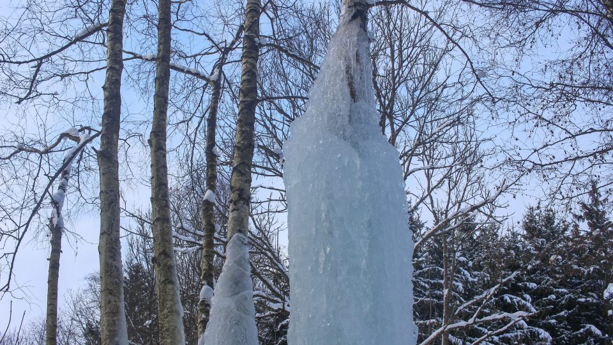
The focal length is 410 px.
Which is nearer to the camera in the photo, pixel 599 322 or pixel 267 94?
pixel 267 94

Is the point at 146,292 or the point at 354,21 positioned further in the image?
the point at 146,292

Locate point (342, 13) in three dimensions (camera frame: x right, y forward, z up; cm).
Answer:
(16, 178, 69)

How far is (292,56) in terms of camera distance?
4.07m

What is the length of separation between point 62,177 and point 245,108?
5.01 metres

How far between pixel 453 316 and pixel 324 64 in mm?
5104

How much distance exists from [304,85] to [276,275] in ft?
9.80

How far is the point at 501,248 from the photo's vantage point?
34.6ft

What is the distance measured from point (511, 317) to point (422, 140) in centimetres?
279

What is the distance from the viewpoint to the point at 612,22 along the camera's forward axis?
543cm

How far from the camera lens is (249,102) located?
137 inches

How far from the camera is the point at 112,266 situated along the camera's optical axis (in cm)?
333

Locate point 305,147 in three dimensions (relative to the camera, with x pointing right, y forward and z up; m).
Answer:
(0.00, 1.51, 0.09)

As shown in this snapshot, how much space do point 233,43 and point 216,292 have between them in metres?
3.10

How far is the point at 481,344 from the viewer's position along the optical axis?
10.8 meters

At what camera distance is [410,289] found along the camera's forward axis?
4.52 feet

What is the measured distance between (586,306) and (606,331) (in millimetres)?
957

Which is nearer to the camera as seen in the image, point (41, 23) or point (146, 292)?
point (41, 23)

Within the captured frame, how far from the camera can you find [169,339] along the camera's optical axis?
329cm

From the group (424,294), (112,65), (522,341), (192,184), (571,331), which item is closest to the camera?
(112,65)

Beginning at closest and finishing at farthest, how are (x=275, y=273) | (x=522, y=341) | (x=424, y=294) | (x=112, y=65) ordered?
1. (x=112, y=65)
2. (x=275, y=273)
3. (x=424, y=294)
4. (x=522, y=341)

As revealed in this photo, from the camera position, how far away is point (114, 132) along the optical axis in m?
3.74

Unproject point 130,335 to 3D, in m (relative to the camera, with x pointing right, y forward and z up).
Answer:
(-5.58, 13.01, -5.15)
